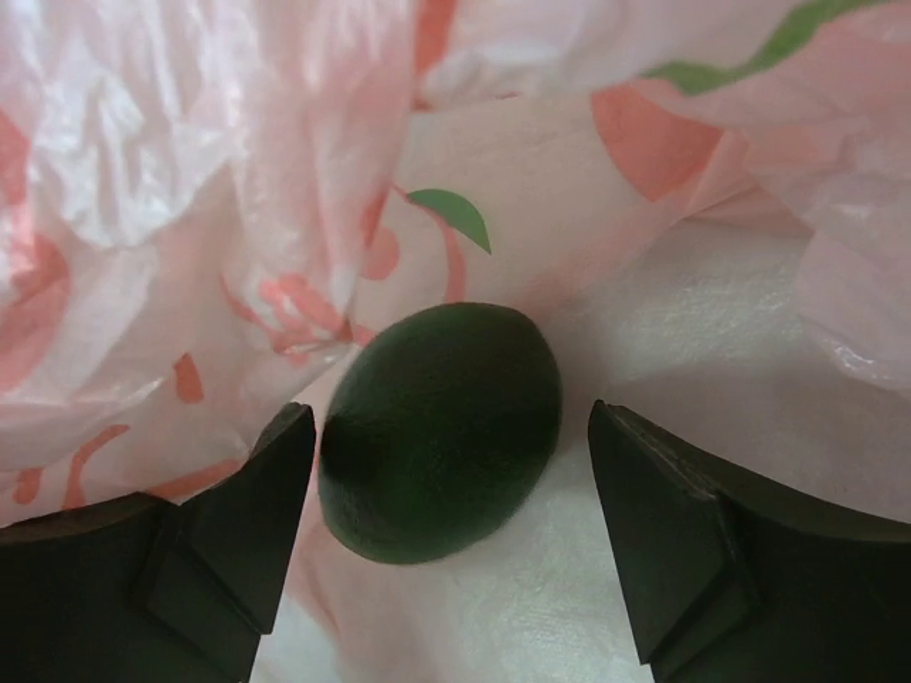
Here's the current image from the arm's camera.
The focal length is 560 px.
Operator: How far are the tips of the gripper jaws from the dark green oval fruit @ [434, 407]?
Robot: The fingertips are 0.017 metres from the dark green oval fruit @ [434, 407].
